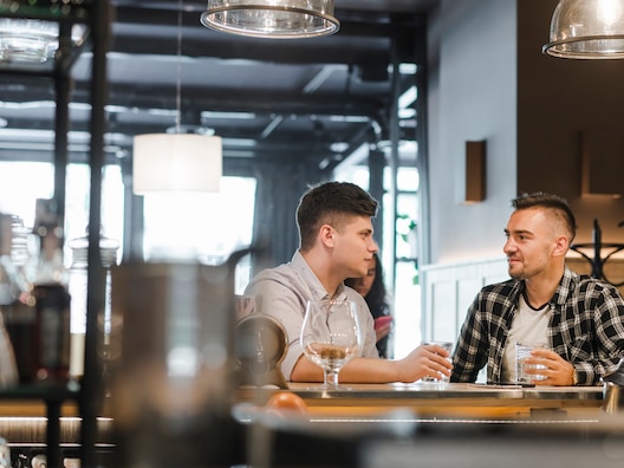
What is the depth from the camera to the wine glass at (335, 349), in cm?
291.0
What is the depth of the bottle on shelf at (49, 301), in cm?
140.6
